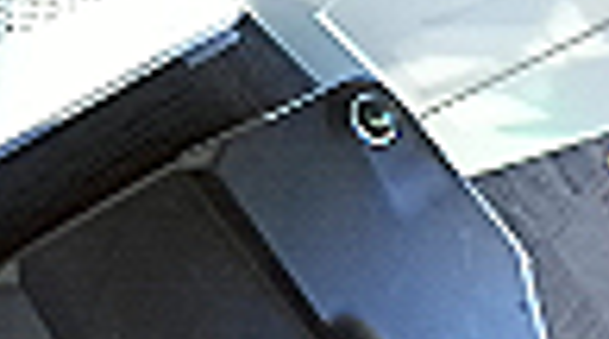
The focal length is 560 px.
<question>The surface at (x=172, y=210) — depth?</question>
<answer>54.0 centimeters.</answer>
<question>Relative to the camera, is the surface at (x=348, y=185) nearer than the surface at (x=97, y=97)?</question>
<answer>Yes.</answer>
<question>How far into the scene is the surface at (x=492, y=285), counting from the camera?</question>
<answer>60.2 centimeters.</answer>
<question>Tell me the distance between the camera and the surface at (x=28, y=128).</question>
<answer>64.6 centimeters.</answer>
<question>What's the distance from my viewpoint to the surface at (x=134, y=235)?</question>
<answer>51.7 centimeters.</answer>
